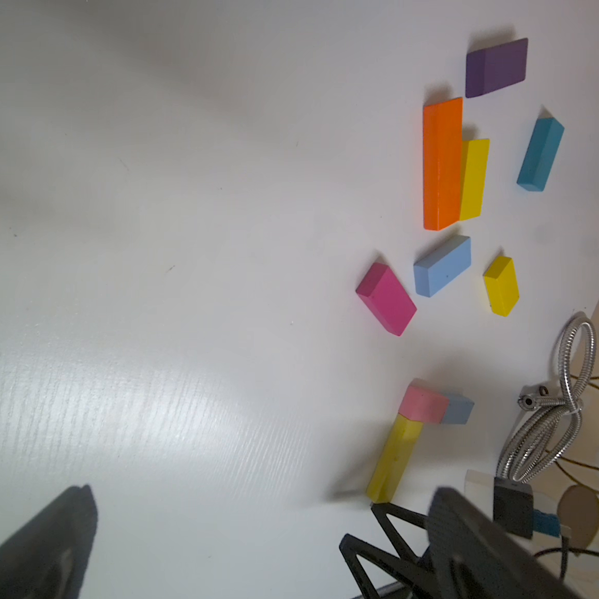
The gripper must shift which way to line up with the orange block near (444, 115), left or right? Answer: right
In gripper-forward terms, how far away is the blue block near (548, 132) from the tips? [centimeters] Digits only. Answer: 30.8
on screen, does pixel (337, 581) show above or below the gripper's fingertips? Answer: Below.
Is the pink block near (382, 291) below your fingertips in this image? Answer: No.
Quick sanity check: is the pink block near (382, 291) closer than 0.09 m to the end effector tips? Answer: No.
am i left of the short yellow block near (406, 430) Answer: Yes.
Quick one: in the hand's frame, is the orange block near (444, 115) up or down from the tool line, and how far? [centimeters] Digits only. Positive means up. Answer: 9.3
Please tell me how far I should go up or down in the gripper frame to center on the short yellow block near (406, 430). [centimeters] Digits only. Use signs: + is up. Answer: -17.0
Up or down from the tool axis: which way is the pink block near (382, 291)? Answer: down
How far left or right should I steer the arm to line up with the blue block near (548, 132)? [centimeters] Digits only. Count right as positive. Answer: 27.6
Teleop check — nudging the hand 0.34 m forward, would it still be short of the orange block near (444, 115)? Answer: No.
